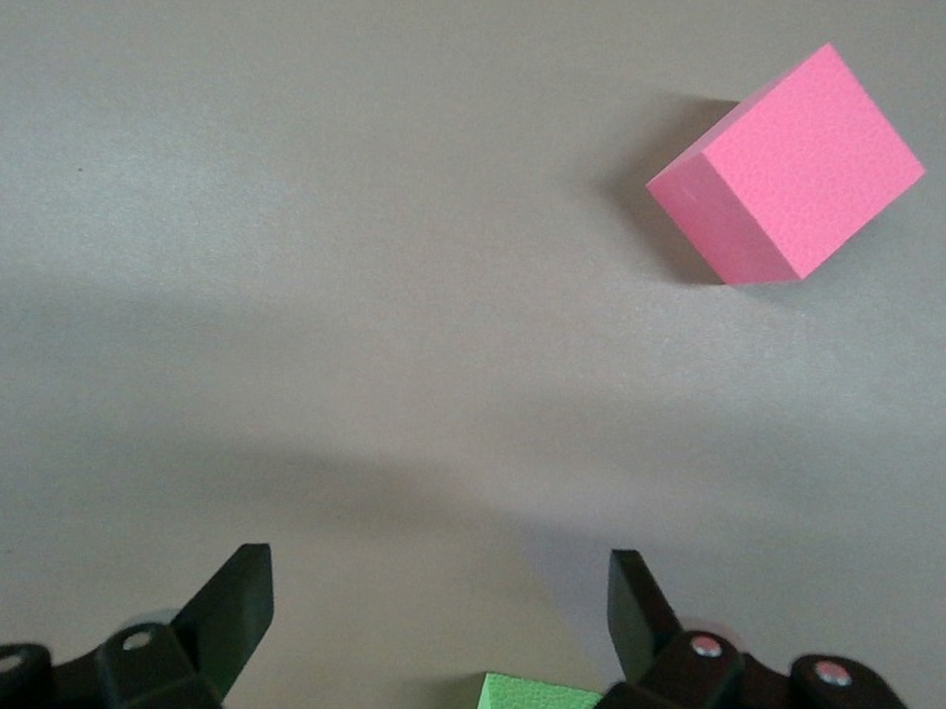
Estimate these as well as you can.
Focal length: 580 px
Find: distance between gripper tips and the red-pink block at pixel [806, 161]. About 7.2 inches from the red-pink block at pixel [806, 161].
